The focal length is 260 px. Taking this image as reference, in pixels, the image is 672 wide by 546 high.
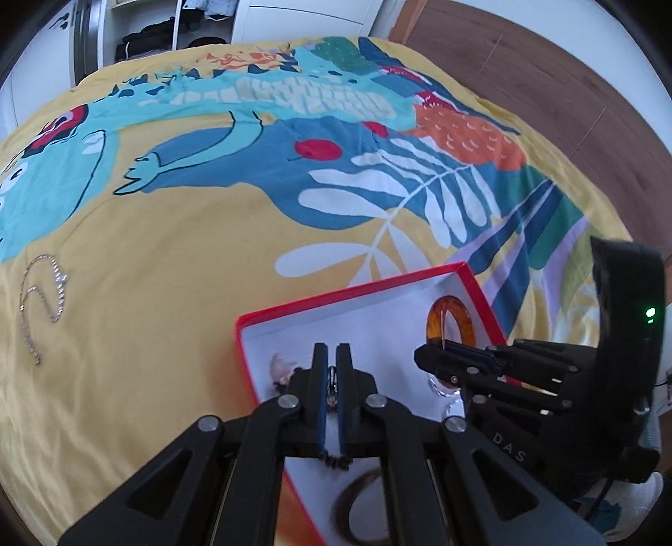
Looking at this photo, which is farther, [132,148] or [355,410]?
[132,148]

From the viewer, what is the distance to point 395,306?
219 mm

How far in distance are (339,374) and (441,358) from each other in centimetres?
8.6

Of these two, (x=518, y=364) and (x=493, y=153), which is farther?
(x=493, y=153)

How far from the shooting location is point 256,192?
229mm

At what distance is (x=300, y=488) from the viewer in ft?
0.425

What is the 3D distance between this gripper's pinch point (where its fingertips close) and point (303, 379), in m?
0.038

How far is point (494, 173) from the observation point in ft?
1.204

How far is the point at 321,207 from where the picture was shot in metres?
0.248

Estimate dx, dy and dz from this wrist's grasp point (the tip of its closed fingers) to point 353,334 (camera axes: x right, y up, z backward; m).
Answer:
(0.016, -0.005, -0.066)

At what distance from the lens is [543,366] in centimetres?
11.5

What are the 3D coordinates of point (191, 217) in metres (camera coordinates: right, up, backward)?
(-0.127, 0.059, -0.202)

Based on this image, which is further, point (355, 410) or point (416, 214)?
point (416, 214)

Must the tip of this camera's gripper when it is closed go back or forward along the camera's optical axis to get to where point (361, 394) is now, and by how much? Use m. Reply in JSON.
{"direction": "back", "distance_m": 0.046}

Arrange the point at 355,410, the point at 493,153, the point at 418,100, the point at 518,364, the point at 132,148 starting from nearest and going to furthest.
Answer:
the point at 355,410
the point at 518,364
the point at 132,148
the point at 493,153
the point at 418,100

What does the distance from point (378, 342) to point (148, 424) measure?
0.185 meters

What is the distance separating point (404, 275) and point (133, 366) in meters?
0.215

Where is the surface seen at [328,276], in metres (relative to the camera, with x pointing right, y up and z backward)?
(-0.003, 0.006, -0.213)

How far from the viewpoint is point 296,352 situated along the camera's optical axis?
177 mm

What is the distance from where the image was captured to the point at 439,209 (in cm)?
30.7

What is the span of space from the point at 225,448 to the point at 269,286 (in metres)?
0.141

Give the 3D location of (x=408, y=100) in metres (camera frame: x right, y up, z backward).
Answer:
(0.173, 0.420, -0.466)

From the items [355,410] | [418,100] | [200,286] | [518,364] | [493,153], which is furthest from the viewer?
[418,100]

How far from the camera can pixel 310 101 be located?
0.378 m

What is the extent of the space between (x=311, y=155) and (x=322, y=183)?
6.6 cm

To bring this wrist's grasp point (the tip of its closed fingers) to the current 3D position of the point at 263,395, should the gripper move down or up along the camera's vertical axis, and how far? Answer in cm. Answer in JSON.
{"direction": "down", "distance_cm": 3.9}

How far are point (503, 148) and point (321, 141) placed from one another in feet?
1.184
